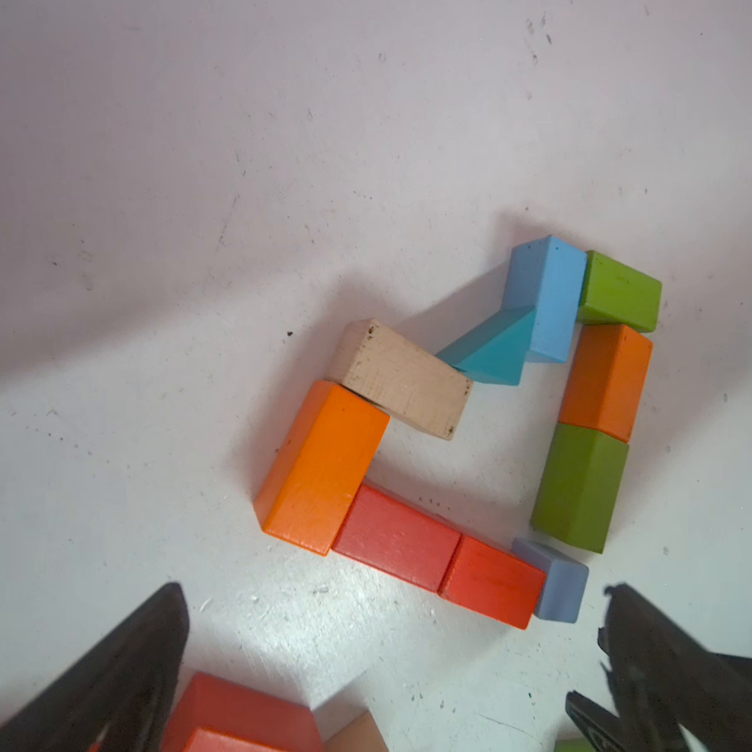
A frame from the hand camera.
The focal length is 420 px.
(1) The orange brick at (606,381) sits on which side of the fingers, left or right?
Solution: Right, as far as I can tell.
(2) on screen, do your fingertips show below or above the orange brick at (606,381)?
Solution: In the picture, the fingertips are below the orange brick at (606,381).
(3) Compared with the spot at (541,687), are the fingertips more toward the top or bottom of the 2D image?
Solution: The fingertips are closer to the top edge than the spot at (541,687).
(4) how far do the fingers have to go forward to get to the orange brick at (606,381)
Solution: That'd be 14.6cm.
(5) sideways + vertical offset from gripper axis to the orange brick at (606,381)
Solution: You'd move 12.3cm to the right and 2.5cm down.
